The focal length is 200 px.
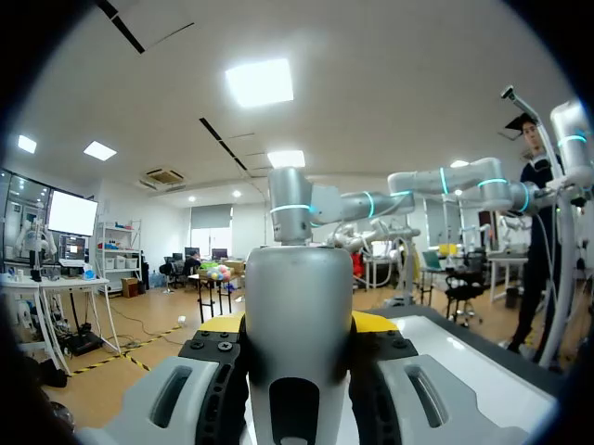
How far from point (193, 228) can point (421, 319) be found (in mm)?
5764

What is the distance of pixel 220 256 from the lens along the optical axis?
490.7cm

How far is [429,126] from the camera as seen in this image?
2.082m

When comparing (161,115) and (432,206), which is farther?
(432,206)

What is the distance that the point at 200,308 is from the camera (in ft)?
6.333

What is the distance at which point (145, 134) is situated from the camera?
1.835m

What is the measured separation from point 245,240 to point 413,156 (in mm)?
4349

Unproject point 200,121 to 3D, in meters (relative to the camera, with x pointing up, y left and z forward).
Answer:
(1.359, 1.270, 1.970)

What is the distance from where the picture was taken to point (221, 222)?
5049 millimetres

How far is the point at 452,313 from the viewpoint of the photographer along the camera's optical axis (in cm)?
184.4

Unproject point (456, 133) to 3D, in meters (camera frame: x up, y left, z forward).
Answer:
(1.488, -2.401, 2.068)

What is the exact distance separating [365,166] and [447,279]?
260.8cm

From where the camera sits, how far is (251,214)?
5057mm

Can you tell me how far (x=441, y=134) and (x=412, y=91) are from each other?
45.92 inches

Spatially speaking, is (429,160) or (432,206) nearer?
(429,160)

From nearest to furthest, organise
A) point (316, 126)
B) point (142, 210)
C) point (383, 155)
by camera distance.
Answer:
1. point (316, 126)
2. point (383, 155)
3. point (142, 210)

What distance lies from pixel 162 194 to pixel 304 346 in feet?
17.551

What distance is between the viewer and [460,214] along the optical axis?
13.027 feet

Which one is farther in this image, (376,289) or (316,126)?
(376,289)

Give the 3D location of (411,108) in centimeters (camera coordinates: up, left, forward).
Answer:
(150.3, -136.7, 182.0)

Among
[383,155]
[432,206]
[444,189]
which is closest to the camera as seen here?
[444,189]

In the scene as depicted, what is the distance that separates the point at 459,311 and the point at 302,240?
2772 millimetres

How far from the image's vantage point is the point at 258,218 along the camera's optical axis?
198.26 inches
